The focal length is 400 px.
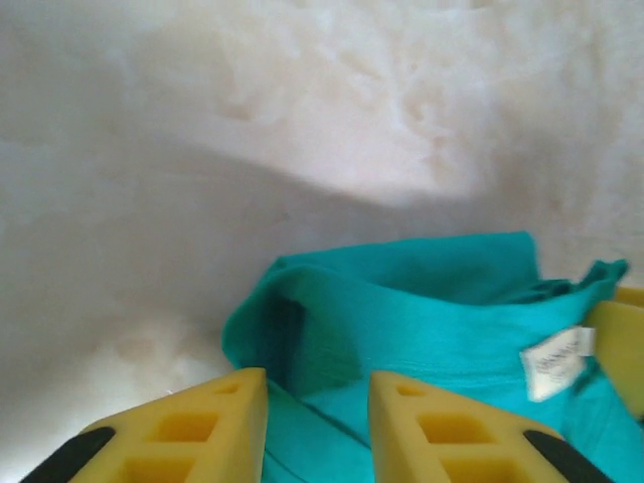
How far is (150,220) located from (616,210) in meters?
0.378

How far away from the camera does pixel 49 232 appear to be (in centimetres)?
9.6

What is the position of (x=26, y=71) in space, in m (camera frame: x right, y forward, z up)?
(-0.068, 0.092, 0.041)

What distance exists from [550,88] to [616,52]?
130mm

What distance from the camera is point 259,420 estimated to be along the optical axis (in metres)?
0.084

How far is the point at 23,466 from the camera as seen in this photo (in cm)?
9.4

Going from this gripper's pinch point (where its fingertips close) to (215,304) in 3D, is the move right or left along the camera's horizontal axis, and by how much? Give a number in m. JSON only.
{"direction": "left", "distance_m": 0.031}

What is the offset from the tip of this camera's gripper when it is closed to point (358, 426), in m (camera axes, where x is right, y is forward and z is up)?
(0.011, 0.010, -0.013)

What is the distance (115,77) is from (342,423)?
0.356 feet

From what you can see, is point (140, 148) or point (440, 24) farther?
point (440, 24)

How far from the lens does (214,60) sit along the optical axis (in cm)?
11.9

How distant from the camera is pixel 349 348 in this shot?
0.105 meters

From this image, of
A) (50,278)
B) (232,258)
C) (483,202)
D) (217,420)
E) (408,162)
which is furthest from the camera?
(483,202)

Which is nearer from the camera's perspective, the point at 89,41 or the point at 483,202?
the point at 89,41

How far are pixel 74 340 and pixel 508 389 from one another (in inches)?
4.98

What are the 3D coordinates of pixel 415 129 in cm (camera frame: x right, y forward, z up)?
(4.4, 17.5, 5.1)

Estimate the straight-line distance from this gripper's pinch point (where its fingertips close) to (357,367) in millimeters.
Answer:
15

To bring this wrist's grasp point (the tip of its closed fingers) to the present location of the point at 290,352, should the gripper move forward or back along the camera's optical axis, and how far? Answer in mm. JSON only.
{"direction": "forward", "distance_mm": 20}

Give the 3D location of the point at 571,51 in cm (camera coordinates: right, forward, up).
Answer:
(17.7, 27.1, 13.4)

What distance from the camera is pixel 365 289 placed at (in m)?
0.107

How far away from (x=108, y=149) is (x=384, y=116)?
0.350 feet

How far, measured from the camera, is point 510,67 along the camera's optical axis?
0.732 feet

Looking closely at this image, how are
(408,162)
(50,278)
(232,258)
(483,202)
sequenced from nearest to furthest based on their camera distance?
1. (50,278)
2. (232,258)
3. (408,162)
4. (483,202)

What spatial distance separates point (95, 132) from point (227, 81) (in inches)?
1.67

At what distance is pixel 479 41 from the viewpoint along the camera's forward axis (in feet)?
0.667

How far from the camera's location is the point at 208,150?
0.119m
